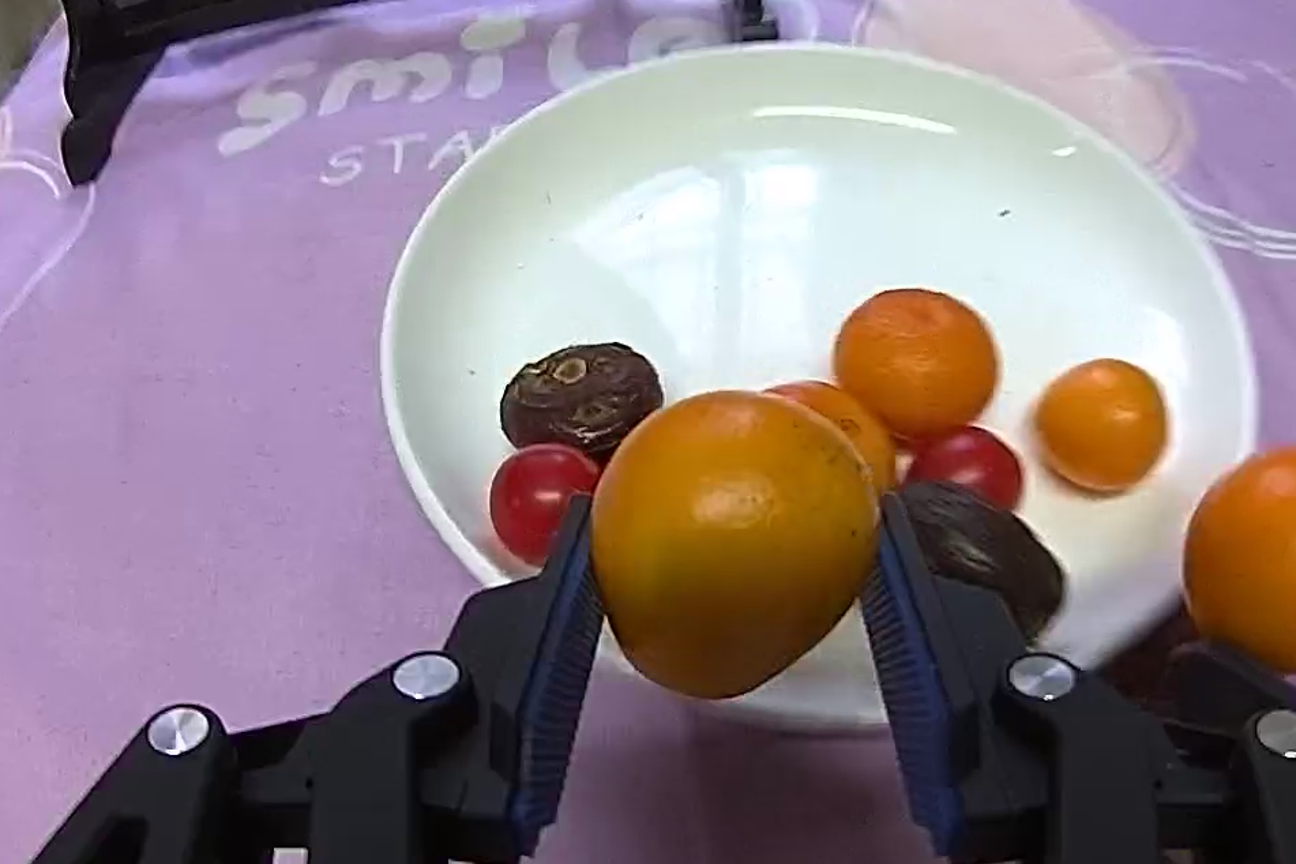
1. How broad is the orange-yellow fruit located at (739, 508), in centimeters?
The orange-yellow fruit located at (739, 508) is roughly 3.5 cm across.
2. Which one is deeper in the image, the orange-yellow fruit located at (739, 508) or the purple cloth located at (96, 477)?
Between the purple cloth located at (96, 477) and the orange-yellow fruit located at (739, 508), the greater distance from the camera belongs to the purple cloth.
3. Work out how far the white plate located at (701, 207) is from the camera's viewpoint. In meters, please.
In this image, the depth of the white plate located at (701, 207) is roughly 0.293 m.
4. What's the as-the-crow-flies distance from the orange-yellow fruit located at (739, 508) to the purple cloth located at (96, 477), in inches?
In the real scene, the orange-yellow fruit located at (739, 508) and the purple cloth located at (96, 477) are separated by 9.6 in, point to point.
